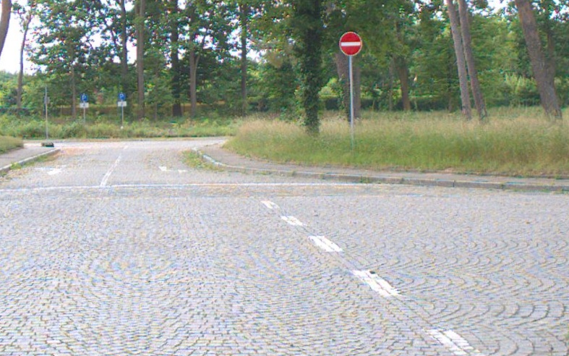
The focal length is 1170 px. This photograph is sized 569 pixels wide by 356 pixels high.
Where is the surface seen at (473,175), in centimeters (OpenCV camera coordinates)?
(413, -7, 2626)

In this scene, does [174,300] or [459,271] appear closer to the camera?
[174,300]

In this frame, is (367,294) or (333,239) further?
(333,239)

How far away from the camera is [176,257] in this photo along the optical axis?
39.7 feet

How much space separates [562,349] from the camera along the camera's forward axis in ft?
25.6

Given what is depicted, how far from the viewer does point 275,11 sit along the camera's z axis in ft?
107

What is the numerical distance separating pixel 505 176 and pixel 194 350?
753 inches

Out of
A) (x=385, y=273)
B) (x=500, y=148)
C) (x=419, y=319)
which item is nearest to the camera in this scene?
(x=419, y=319)

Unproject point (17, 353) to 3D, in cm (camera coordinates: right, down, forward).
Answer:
(-170, 107, 741)

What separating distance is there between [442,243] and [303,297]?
13.6ft

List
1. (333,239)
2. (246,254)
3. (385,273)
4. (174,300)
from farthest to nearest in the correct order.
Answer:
(333,239), (246,254), (385,273), (174,300)

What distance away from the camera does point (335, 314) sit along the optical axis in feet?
29.2

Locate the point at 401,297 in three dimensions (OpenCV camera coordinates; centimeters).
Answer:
(94, 92, 962)

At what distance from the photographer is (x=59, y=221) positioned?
16162mm

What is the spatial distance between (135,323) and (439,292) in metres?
2.78

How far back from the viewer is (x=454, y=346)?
773cm

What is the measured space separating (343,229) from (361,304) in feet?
18.9

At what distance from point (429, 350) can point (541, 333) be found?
0.97 m

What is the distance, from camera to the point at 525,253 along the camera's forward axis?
492 inches

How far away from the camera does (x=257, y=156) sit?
3657cm

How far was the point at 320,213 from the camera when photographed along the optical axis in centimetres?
1746

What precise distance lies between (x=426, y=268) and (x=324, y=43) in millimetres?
25264

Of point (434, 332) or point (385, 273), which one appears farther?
point (385, 273)
